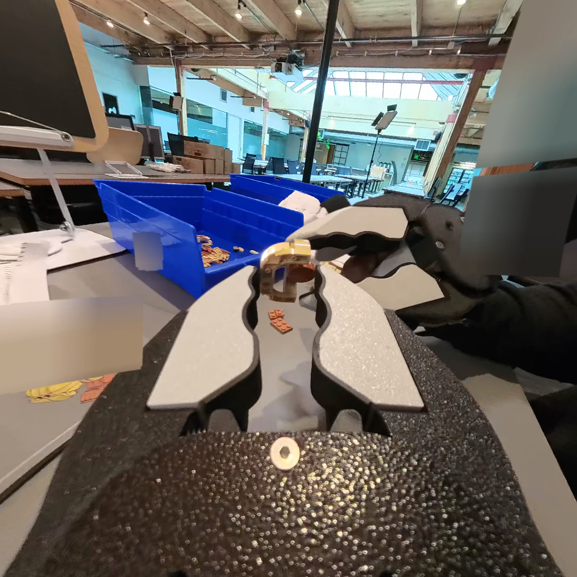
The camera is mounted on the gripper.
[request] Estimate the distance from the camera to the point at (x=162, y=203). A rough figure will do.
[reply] From the viewpoint of this photo, the point at (x=162, y=203) is 0.48 m away.
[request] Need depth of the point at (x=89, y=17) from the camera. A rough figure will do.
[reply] The distance between the lens and the point at (x=89, y=17) is 4.95 m.
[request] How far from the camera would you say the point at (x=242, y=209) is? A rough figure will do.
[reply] The distance between the lens and the point at (x=242, y=209) is 0.49 m.
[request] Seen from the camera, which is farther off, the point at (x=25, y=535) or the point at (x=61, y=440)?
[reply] In terms of distance to the camera, between the point at (x=25, y=535) and the point at (x=61, y=440) the larger belongs to the point at (x=61, y=440).
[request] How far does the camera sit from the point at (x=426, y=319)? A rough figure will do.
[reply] As far as I can tell, the point at (x=426, y=319) is 0.15 m from the camera.
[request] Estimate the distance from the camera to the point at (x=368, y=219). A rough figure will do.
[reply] The point at (x=368, y=219) is at a depth of 0.17 m.
